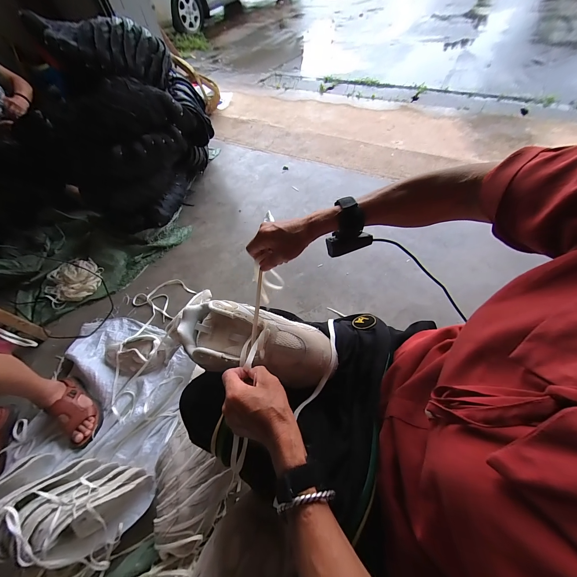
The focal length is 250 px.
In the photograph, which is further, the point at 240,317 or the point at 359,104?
the point at 359,104

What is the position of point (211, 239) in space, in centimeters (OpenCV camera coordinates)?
(-43.9, -27.8, 144.9)

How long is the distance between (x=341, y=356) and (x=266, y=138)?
212.1 cm

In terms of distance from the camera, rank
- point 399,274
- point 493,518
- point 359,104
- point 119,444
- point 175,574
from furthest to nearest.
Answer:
point 359,104 → point 399,274 → point 119,444 → point 175,574 → point 493,518

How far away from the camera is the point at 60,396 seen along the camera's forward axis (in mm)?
912

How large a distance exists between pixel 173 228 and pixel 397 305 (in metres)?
1.297

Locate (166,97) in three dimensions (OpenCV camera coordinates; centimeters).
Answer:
(-56.5, -88.7, 117.5)

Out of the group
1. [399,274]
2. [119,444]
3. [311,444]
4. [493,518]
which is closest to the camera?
[493,518]

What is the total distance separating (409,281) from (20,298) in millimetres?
1957

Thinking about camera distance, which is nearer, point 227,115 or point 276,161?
point 276,161

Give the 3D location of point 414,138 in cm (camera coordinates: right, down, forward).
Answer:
(94.9, -113.5, 191.2)

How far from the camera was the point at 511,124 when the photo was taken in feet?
6.341

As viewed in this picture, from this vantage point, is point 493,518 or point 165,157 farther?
point 165,157

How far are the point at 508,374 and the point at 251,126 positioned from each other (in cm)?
251.1

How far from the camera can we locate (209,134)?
5.046 feet

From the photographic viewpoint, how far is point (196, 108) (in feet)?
4.826

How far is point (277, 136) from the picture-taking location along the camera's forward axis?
206.0 cm

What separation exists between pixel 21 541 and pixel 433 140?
2.746 metres

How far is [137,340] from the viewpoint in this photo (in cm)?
104.7

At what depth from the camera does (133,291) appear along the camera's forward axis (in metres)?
1.257

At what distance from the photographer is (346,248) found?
43.3 centimetres

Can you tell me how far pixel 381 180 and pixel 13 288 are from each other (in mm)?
2193

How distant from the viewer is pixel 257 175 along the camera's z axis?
5.839ft
